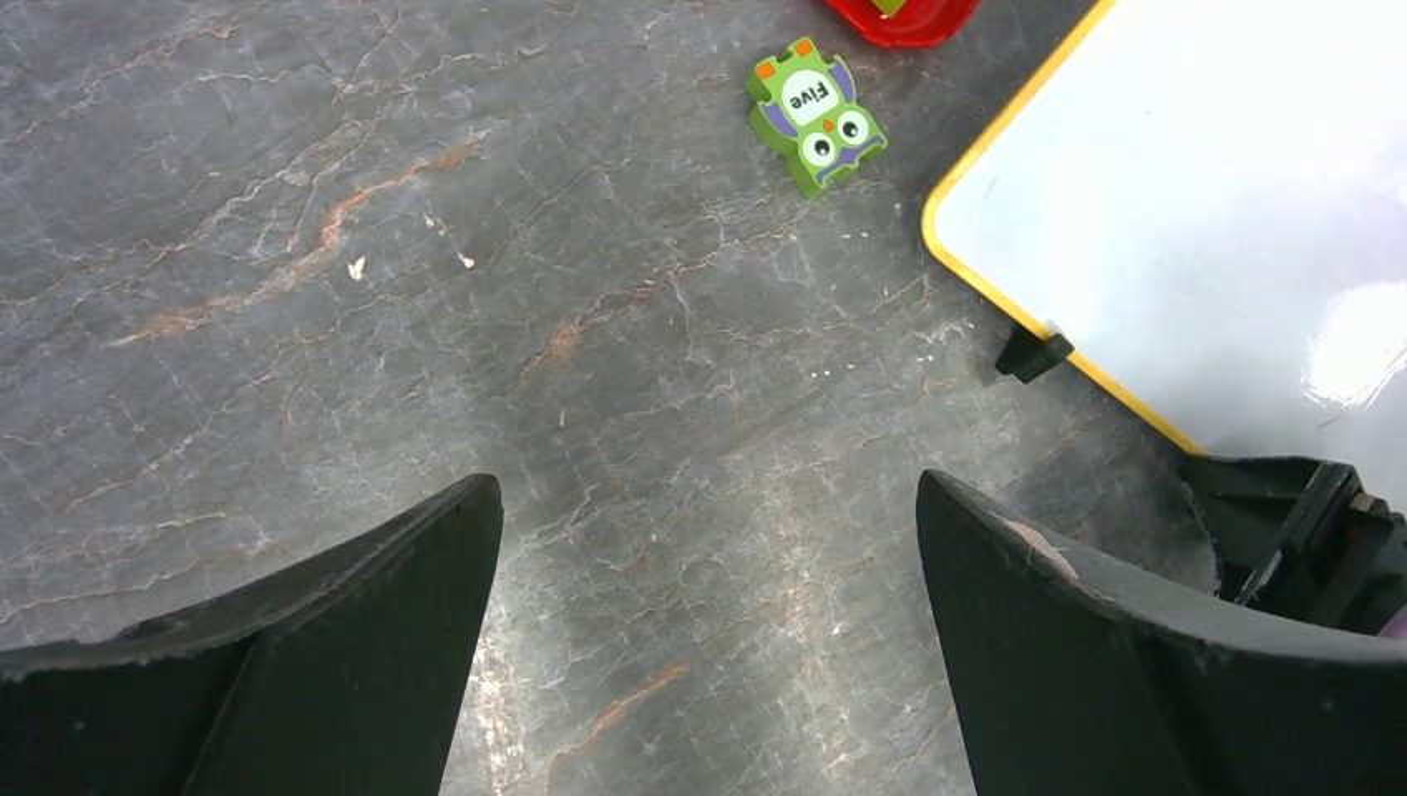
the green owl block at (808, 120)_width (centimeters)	5.4
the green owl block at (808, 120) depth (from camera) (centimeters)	35.8
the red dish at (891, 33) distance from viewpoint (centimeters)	36.6
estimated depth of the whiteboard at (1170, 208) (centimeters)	34.5
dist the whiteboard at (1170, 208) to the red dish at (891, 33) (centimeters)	16.2
